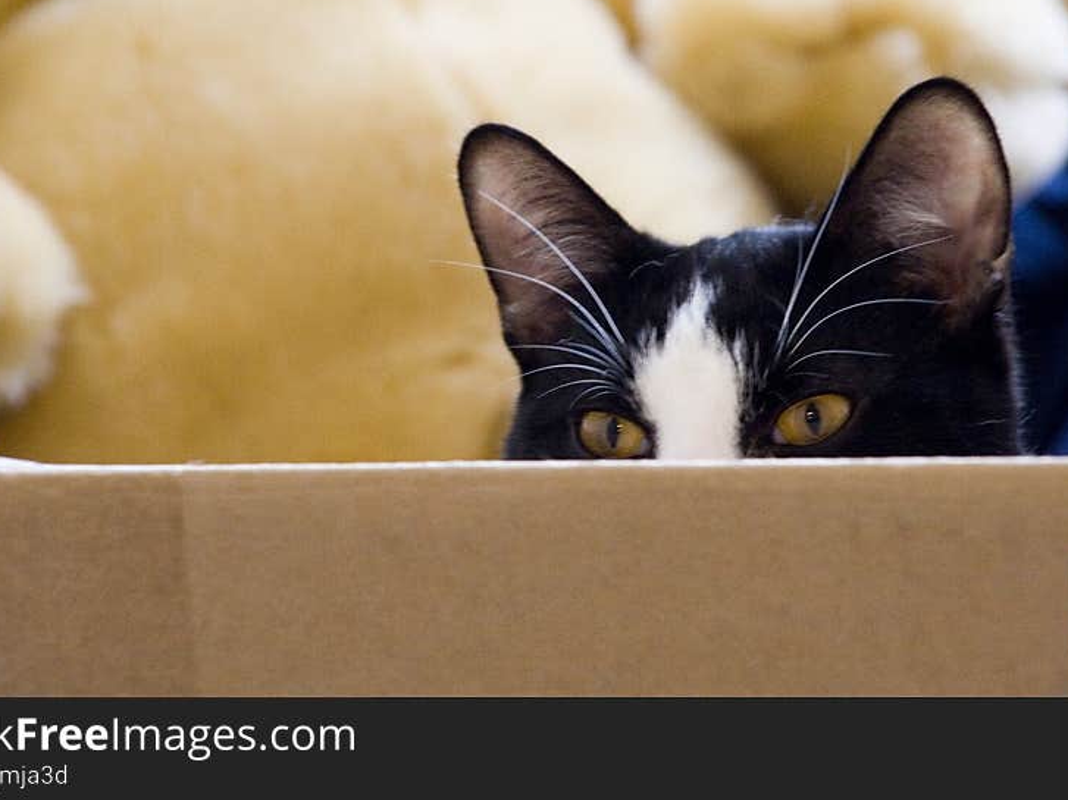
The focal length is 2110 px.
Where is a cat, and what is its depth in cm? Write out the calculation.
Pixel: (763, 307)
Endpoints: (503, 316), (1009, 298)
Span in pixels = sqrt((1009 - 503)^2 + (316 - 298)^2) = 506 px
Real span ≈ 9.5 cm
Distance from the camera = focal length * real span / span in pixels = 2110 * 9.5 / 506 = 39.6 cm
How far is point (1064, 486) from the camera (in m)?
0.310
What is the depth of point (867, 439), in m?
0.383
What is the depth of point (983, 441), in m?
0.395
